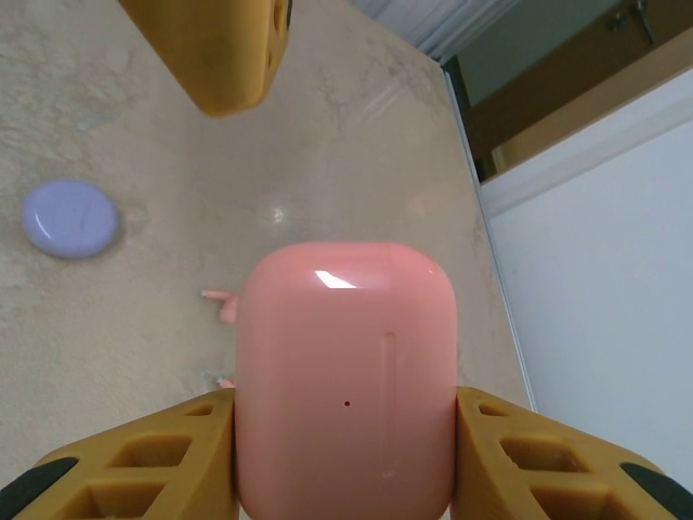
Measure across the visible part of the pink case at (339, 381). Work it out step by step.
Physical size ≈ 4.1 cm
Edges: (236, 381), (455, 381)
Size in the image = 455 − 236 = 219 px
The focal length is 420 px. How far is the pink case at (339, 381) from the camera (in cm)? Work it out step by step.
Depth = focal length × physical size / size in the image = 420 × 4.1 / 219 = 7.9 cm
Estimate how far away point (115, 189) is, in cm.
29.2
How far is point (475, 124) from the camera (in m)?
1.713
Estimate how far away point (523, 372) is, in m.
0.544
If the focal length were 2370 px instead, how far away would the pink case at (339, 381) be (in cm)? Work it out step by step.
Depth = focal length × physical size / size in the image = 2370 × 4.1 / 219 = 44.4 cm
